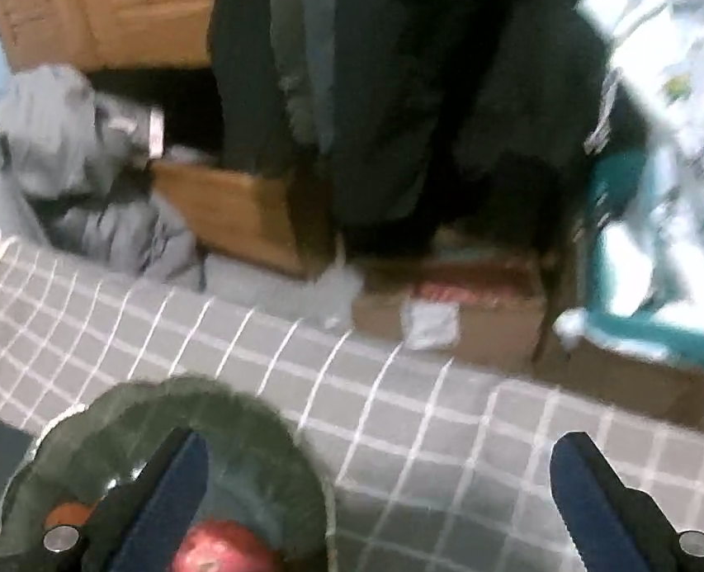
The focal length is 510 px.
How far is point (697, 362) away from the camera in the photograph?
39.3cm

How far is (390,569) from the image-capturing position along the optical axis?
0.846ft

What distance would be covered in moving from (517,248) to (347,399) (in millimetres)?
530

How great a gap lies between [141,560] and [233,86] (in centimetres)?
59.8

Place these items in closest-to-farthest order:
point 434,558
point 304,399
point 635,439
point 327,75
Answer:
point 434,558, point 635,439, point 304,399, point 327,75

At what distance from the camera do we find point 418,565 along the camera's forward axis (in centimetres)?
25.4

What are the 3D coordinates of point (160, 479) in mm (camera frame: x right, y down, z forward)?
(-38, 37, 89)

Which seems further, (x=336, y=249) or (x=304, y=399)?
(x=336, y=249)

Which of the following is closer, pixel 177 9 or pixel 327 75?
pixel 327 75

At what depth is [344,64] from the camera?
0.458 metres

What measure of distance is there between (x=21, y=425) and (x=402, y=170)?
452 millimetres

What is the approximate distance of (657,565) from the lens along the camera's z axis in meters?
0.061

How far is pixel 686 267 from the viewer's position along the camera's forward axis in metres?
0.425

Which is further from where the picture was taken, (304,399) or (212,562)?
(304,399)

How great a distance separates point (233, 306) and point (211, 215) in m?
0.553

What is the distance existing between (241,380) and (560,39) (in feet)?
1.393

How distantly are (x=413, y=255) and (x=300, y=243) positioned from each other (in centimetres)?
19.7

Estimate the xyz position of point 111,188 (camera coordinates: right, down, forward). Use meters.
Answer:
(-0.445, -0.182, 0.858)

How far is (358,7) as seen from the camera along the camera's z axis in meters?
0.408

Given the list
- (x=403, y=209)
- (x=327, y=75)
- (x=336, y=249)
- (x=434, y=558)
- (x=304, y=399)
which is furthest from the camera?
(x=336, y=249)

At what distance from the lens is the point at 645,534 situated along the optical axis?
0.068 meters

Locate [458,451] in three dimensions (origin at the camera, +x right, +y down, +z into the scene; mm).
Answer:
(66, 103, 302)

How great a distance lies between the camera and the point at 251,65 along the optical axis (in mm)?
550
